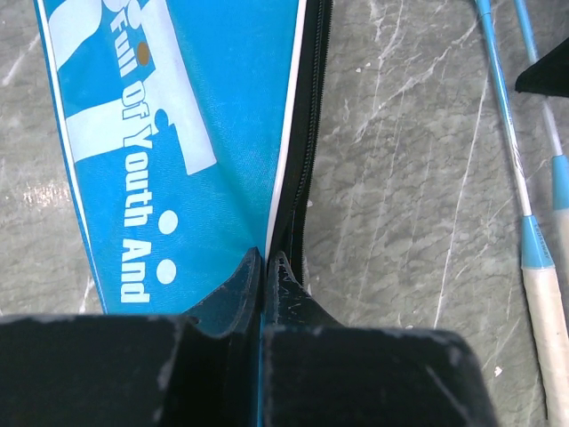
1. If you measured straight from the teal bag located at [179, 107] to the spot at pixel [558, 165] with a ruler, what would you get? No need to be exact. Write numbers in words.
thirty-four centimetres
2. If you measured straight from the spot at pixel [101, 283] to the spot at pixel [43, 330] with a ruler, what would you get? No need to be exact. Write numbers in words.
twenty centimetres
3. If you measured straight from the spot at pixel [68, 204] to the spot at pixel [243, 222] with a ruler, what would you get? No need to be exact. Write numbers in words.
sixteen centimetres
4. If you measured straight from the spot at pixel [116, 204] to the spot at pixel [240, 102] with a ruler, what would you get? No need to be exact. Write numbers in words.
ten centimetres
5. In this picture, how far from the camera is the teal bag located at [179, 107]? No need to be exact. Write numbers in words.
nineteen centimetres
